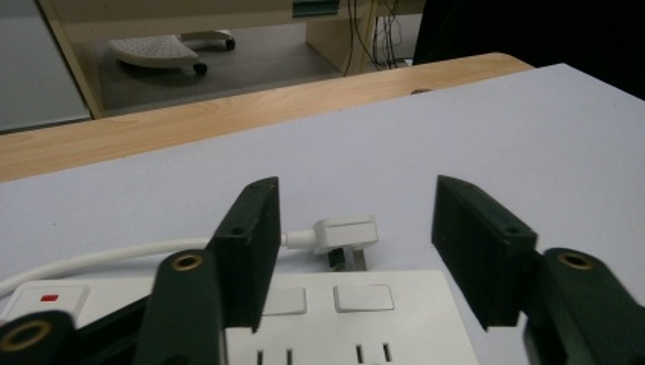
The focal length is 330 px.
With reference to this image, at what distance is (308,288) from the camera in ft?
0.55

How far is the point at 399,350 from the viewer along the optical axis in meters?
0.15

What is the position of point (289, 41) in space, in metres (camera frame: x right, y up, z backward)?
(-0.206, 0.879, -2.052)

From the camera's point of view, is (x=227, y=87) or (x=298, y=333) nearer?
(x=298, y=333)

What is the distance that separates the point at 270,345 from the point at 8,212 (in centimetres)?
20.1

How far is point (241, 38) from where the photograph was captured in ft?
6.64

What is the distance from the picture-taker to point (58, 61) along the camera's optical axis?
1044 mm

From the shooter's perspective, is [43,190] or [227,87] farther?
[227,87]

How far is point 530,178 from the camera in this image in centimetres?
28.9

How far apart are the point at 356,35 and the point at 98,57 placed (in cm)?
131.3

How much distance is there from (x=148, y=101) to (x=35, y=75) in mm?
428

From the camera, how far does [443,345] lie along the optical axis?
15.4 centimetres

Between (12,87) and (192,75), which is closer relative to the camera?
(12,87)

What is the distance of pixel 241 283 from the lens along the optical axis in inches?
2.98

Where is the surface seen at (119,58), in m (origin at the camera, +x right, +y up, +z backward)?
(-0.953, 0.583, -1.535)

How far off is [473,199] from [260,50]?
2.02 meters

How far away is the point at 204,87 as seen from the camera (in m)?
1.56

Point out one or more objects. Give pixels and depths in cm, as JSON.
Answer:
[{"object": "power strip", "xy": [350, 320], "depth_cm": 15.8}]
